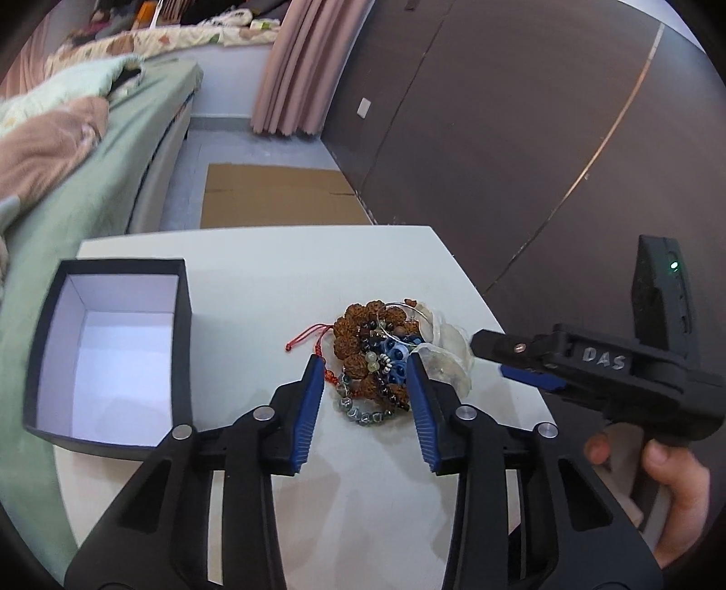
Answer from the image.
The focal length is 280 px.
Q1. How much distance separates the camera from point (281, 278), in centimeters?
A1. Depth: 24.3cm.

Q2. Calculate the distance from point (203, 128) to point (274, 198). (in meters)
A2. Around 0.844m.

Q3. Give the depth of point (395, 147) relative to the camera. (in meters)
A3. Close to 0.987m.

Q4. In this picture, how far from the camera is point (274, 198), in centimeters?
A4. It's 105.1cm away.

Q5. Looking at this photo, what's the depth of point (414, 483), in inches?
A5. Maybe 6.6in.

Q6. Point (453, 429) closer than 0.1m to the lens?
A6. yep

